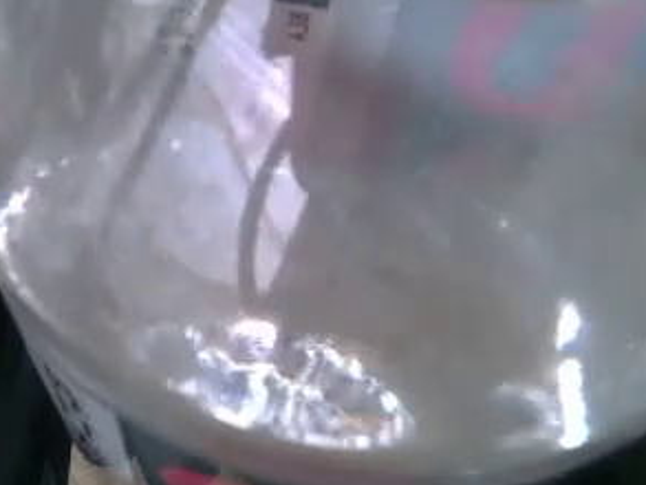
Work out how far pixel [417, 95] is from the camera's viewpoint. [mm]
218

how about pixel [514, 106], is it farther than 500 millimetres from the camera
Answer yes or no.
No

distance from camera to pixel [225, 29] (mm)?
217

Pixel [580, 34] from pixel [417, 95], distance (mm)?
59

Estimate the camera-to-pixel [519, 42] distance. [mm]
231

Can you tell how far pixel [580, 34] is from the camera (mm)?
236

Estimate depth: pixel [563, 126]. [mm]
221

